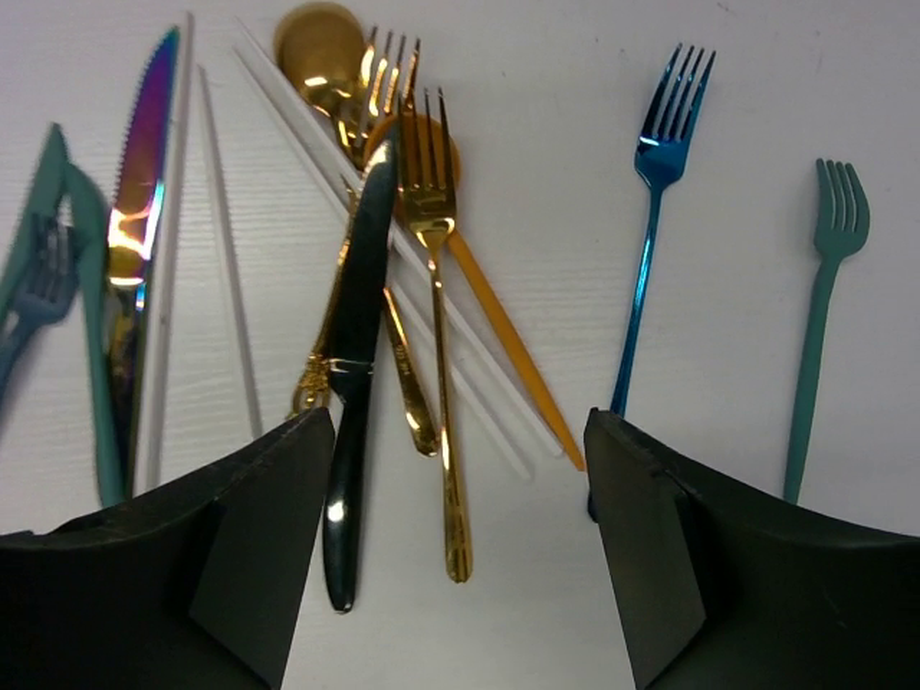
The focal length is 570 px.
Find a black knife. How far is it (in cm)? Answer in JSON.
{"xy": [355, 319], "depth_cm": 24.5}
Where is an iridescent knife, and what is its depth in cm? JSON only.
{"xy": [135, 219], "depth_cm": 24.4}
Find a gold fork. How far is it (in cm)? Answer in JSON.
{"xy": [429, 200], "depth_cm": 24.2}
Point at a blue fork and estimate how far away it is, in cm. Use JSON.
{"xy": [666, 135], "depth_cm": 25.5}
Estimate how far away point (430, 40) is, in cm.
25.1
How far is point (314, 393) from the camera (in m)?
0.249
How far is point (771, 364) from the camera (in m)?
0.263
